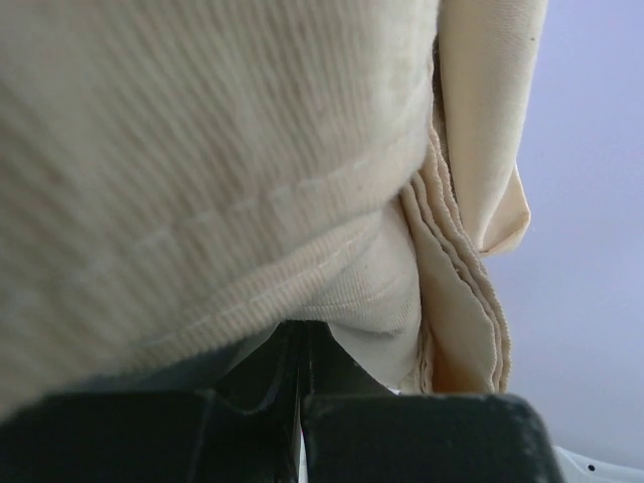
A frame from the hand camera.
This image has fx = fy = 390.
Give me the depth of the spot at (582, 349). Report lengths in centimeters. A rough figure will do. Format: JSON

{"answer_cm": 66}

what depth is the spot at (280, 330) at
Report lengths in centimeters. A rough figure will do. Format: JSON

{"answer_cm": 11}

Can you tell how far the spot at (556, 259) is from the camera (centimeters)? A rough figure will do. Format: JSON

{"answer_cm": 64}

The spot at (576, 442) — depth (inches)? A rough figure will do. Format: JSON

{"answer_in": 28}

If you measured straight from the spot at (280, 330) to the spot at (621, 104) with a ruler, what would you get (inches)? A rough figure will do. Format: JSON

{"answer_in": 26}

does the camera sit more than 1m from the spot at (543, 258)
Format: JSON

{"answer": false}

